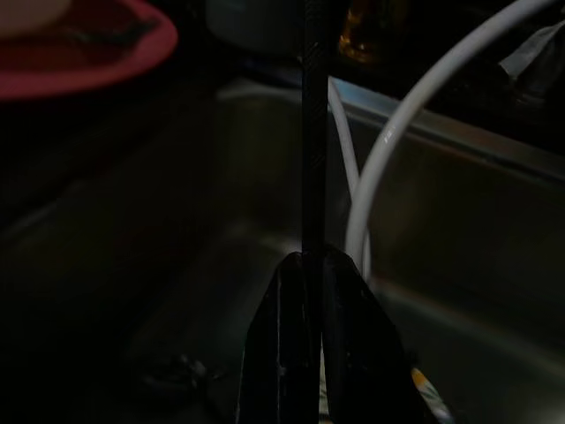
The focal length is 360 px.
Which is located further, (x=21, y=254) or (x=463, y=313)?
(x=463, y=313)

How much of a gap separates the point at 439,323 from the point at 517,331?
0.076m

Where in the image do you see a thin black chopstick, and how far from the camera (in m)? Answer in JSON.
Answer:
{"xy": [314, 132], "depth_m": 0.088}

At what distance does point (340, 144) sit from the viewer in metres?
0.320

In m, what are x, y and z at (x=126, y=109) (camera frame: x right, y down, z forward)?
(-0.103, -0.061, 0.237)

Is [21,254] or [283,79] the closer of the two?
[21,254]

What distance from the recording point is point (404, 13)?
34.1cm

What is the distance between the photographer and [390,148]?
0.210 meters

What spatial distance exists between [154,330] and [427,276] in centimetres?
27.4

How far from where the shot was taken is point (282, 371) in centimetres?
6.3

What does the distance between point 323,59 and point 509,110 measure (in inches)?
11.50

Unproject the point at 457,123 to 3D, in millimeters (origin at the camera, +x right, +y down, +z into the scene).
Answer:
(153, -67, 309)

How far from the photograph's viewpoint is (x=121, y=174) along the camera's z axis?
0.235m

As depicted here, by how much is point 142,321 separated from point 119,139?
18.3cm

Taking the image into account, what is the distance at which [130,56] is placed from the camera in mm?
257

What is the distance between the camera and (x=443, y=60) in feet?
0.651

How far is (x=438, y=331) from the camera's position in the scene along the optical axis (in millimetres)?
367
